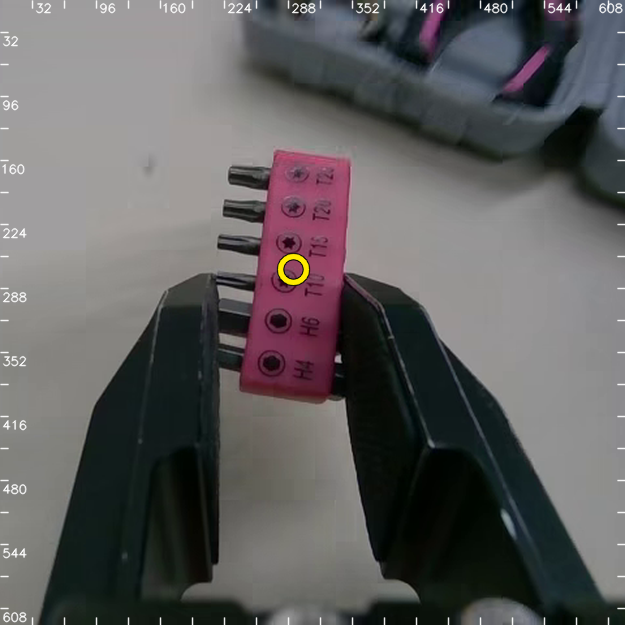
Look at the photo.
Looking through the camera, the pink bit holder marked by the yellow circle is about ten centimetres away.
